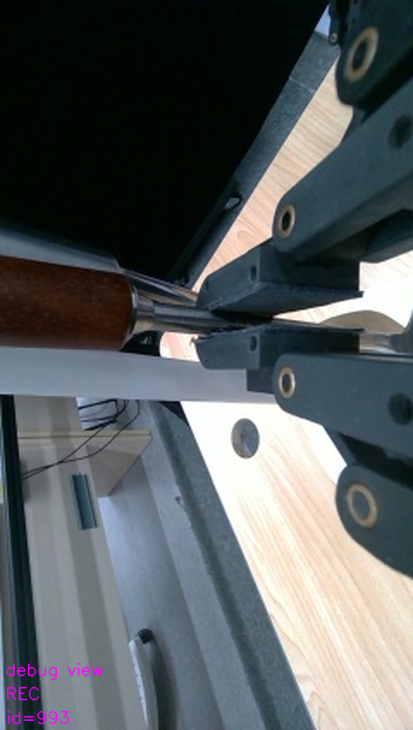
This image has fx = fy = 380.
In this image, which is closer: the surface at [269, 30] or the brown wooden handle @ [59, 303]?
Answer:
The brown wooden handle @ [59, 303]
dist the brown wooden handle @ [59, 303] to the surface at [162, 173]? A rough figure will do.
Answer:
About 1245 millimeters
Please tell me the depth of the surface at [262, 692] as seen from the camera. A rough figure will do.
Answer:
About 1130 millimeters
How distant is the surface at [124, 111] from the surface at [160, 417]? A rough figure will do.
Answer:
About 1146 millimeters
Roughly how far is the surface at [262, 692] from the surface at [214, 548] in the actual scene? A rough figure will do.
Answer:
About 425 millimeters
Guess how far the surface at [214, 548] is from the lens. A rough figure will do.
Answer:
About 1347 millimeters
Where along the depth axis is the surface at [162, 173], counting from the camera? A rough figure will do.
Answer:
About 1175 millimeters
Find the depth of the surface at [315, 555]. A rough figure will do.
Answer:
About 376 millimeters
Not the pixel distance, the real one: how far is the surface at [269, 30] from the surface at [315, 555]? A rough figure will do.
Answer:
About 1250 millimeters
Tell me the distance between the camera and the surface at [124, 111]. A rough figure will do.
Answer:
About 1001 millimeters
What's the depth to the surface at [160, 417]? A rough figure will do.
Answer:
About 1680 millimeters
